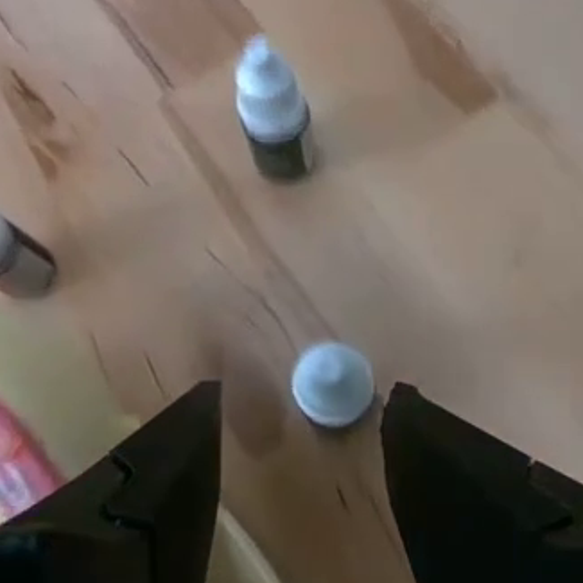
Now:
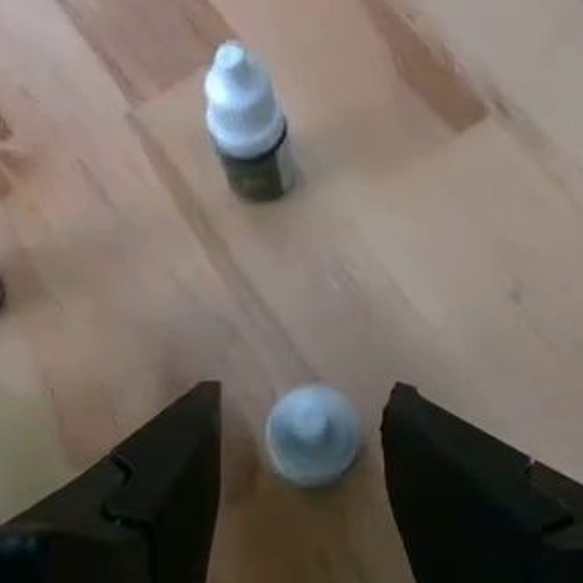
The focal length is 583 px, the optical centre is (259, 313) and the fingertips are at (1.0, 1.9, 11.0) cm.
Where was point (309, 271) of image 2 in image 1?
[329, 243]
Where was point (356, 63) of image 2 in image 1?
[373, 53]
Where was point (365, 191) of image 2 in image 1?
[380, 169]
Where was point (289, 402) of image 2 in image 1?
[311, 359]
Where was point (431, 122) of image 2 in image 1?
[442, 107]
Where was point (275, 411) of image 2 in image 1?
[298, 367]
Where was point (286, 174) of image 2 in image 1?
[308, 157]
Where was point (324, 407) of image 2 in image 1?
[342, 361]
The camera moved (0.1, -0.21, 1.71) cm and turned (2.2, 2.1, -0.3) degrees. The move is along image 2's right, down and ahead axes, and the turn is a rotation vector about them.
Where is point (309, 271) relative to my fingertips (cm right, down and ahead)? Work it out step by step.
Same point in image 1: (329, 243)
Lens distortion: small
With the camera's turn undone = (329, 243) rotated by (-2.2, -2.1, 0.3) degrees = (307, 266)
Shift in y = 266 - 271 = -5 px, too small to triangulate
Estimated depth ≈ 15.4 cm
Right of the camera = (x - centre x) * depth / focal length = (309 - 259) * 15.4 / 583 = 1.3 cm
Down from the camera = (y - centre y) * depth / focal length = (271 - 313) * 15.4 / 583 = -1.1 cm
Offset = (right, down, depth) - fingertips = (1.3, -1.1, 15.4) - (1.0, 1.9, 11.0) = (0.3, -3.0, 4.4) cm
Is that point where the fingertips would close? no
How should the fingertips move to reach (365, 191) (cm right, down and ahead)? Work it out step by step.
Same point in image 1: (380, 169)
Lens distortion: small
With the camera's turn undone = (380, 169) rotated by (-2.2, -2.1, 0.3) degrees = (358, 194)
Shift in x = 358 - 365 = -7 px, too small to triangulate
Estimated depth ≈ 16.0 cm
Right of the camera = (x - centre x) * depth / focal length = (365 - 259) * 16.0 / 583 = 2.9 cm
Down from the camera = (y - centre y) * depth / focal length = (191 - 313) * 16.0 / 583 = -3.3 cm
Offset = (right, down, depth) - fingertips = (2.9, -3.3, 16.0) - (1.0, 1.9, 11.0) = (1.9, -5.2, 5.0) cm
Is that point where the fingertips would close? no
